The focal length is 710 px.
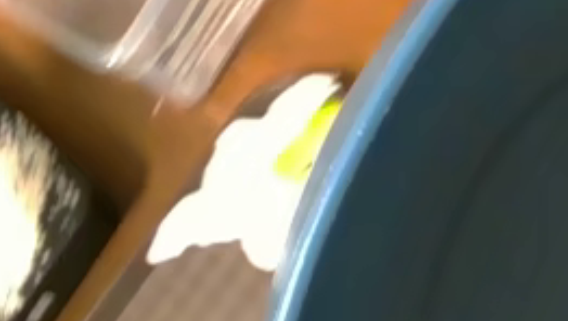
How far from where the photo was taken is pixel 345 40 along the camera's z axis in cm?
45.3

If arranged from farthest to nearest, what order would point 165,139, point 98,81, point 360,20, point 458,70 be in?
point 98,81
point 165,139
point 360,20
point 458,70

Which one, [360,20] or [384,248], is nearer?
[384,248]

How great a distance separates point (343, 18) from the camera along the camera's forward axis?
45.9 centimetres

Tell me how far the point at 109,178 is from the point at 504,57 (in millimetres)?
428

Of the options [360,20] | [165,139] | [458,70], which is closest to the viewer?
[458,70]

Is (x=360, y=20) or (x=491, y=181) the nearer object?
(x=491, y=181)

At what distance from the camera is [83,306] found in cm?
47.9

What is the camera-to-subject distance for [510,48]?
108 mm

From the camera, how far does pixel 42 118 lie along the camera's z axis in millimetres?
553

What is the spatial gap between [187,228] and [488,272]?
345 millimetres

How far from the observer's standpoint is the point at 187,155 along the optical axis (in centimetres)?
47.9

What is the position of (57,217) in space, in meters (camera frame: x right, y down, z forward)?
(-0.168, 0.042, 0.511)

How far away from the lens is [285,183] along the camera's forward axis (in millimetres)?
419

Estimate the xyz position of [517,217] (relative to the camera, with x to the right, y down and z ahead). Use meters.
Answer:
(0.039, 0.010, 0.120)

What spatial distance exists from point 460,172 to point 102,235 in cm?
40.5

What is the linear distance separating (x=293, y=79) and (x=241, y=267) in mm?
126

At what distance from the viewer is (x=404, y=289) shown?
112 millimetres

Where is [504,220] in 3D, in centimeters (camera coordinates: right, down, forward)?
(3.6, 1.0, 11.9)

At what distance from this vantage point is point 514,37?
10.7 cm

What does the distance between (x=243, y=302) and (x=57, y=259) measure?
0.436 ft

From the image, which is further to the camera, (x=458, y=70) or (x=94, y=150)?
(x=94, y=150)

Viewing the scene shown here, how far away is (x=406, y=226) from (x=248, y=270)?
1.080ft
